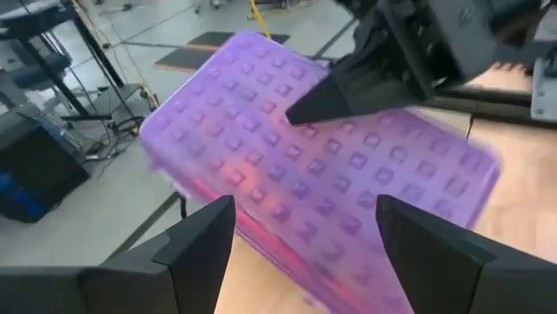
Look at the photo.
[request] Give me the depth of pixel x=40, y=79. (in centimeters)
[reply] 204.1 centimeters
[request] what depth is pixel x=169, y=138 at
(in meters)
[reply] 0.179 meters
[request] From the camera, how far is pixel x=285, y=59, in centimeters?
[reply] 19.9 centimeters
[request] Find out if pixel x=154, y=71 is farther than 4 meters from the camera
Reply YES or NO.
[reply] NO
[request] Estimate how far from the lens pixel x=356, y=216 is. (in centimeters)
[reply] 15.4 centimeters
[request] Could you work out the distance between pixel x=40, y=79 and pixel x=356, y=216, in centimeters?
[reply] 268.0 centimeters
